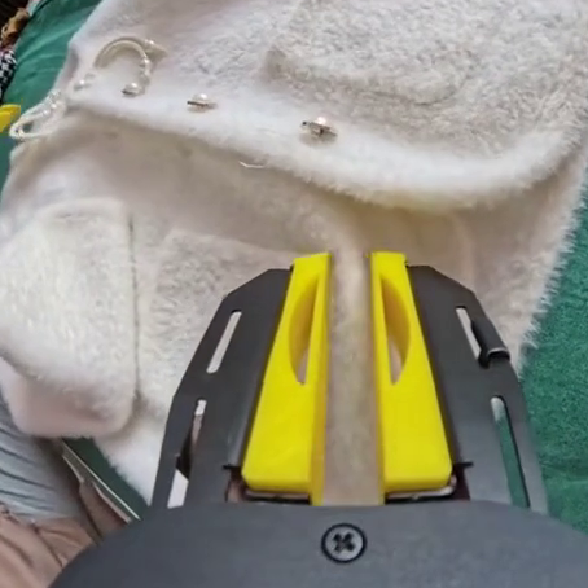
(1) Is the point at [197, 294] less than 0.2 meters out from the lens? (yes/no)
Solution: No
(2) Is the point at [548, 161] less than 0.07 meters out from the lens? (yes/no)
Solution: No
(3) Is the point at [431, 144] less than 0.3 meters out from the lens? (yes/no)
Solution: Yes
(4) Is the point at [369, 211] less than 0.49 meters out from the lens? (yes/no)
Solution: Yes
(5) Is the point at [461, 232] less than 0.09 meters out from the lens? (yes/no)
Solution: No
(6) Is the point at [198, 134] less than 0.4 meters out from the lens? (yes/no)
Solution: Yes
